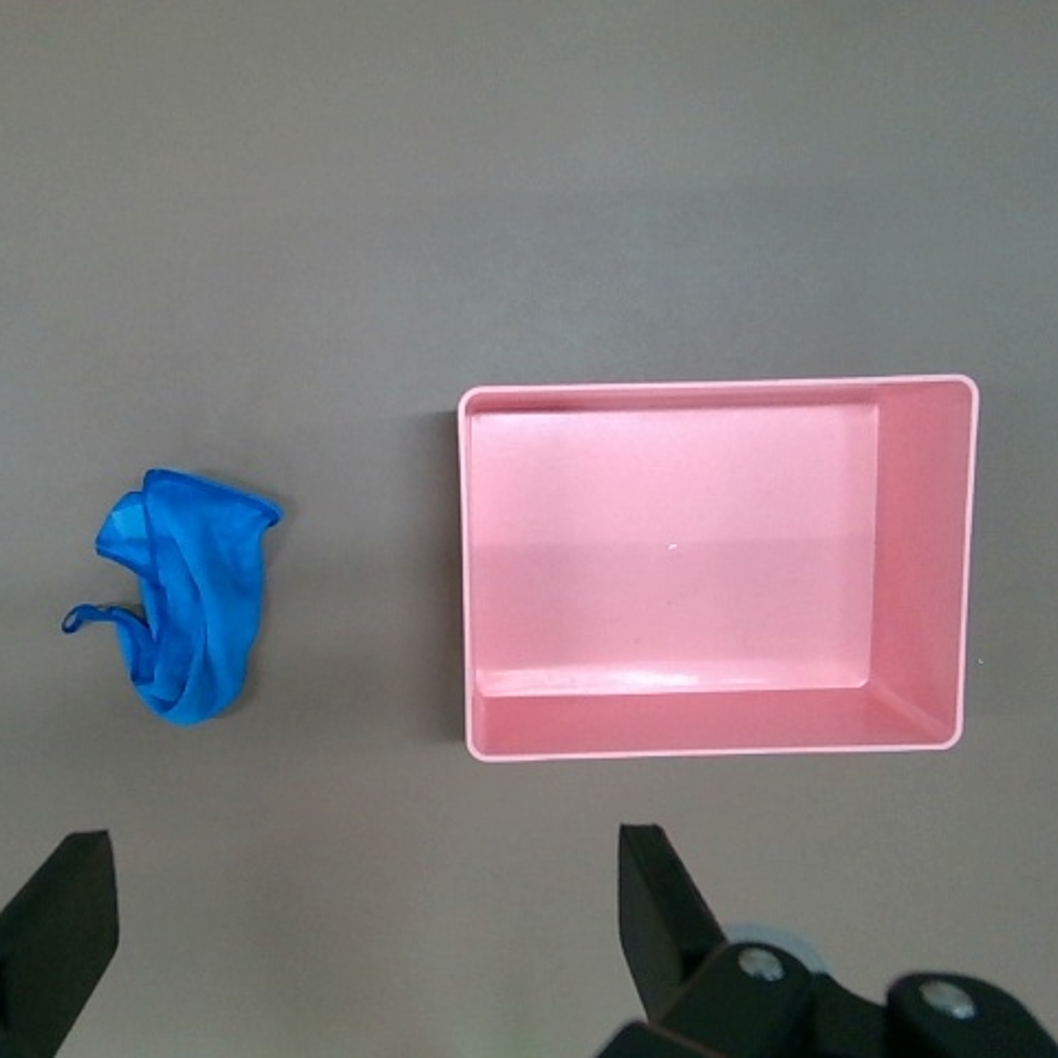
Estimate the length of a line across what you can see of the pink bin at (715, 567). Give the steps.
True span ≈ 33.6 cm
Edge pixels: (465, 574), (967, 562)
Span in the image = √((967 - 465)² + (574 - 562)²) = 502 px
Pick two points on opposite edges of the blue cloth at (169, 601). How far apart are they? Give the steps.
True span ≈ 16.6 cm
Edge pixels: (139, 694), (210, 481)
Span in the image = √((210 - 139)² + (694 - 481)²) = 225 px
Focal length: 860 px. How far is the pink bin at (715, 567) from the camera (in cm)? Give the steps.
Depth = focal length × true span / span in the image = 860 × 33.6 / 502 = 57.6 cm
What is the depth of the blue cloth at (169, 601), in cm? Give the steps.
Depth = focal length × true span / span in the image = 860 × 16.6 / 225 = 63.4 cm
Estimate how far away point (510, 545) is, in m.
0.638
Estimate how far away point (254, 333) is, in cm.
62.2
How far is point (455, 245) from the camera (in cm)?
61.1
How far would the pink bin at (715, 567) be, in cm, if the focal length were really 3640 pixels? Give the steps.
Depth = focal length × true span / span in the image = 3640 × 33.6 / 502 = 243.6 cm
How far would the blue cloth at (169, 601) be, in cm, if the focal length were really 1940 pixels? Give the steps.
Depth = focal length × true span / span in the image = 1940 × 16.6 / 225 = 143.1 cm
